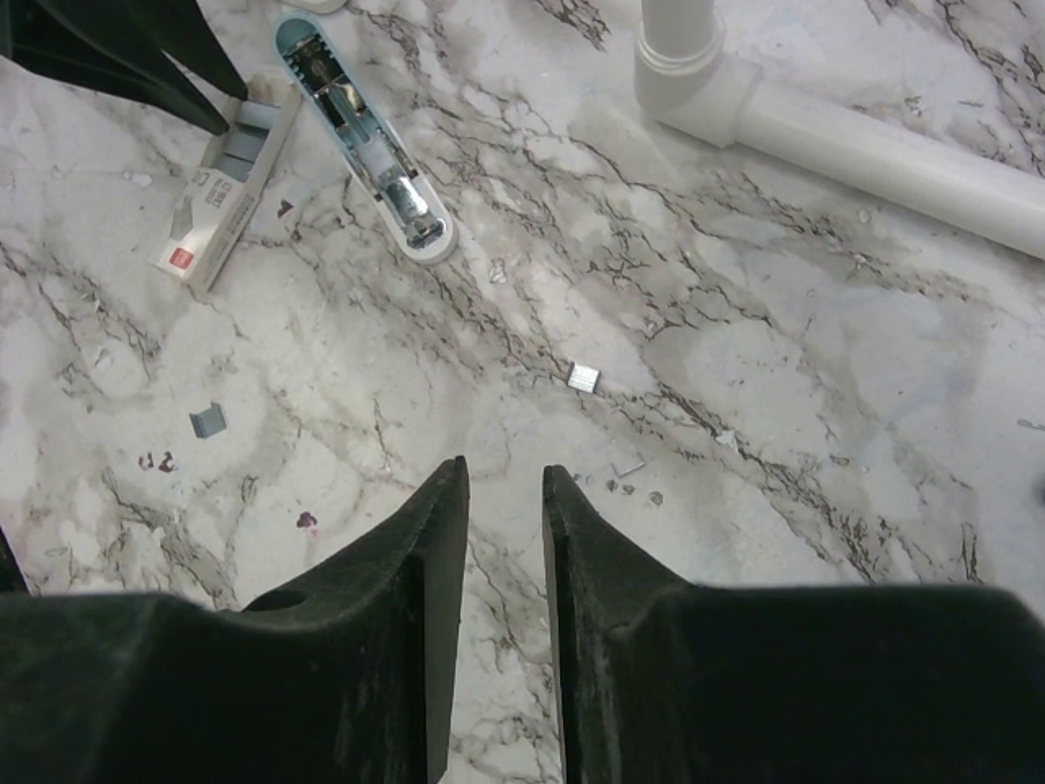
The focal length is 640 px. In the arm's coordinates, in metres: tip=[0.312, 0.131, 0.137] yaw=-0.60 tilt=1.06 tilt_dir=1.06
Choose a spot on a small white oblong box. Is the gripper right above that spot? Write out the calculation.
Small white oblong box: at (219, 200)
Going straight down, the gripper lands at: (563, 496)
Gap right in the image ~ -0.158 m
Gap up in the image ~ 0.140 m
Image right, in the arm's axes = (cos(yaw), sin(yaw)) = (cos(-0.60), sin(-0.60)) = (0.825, -0.565)
Image up, in the arm's axes = (-sin(yaw), cos(yaw)) = (0.565, 0.825)
Move = gap right * image right + gap up * image up = -0.158 * (0.825, -0.565) + 0.140 * (0.565, 0.825) = (-0.051, 0.205) m
Target = tip + move = (0.312, 0.131) + (-0.051, 0.205) = (0.261, 0.336) m
Distance to move = sqrt((-0.051)**2 + 0.205**2) = 0.211 m
Lined up (within 0.02 m)? 0.211 >= 0.02, so no
